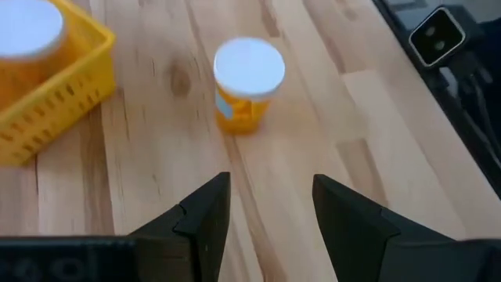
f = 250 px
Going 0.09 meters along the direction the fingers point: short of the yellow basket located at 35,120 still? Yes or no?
No
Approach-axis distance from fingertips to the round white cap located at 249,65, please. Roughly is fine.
0.07 meters
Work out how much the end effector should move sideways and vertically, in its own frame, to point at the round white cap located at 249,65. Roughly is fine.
Left: 0.01 meters; up: 0.05 meters
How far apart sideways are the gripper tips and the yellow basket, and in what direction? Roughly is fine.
Left: 0.15 meters
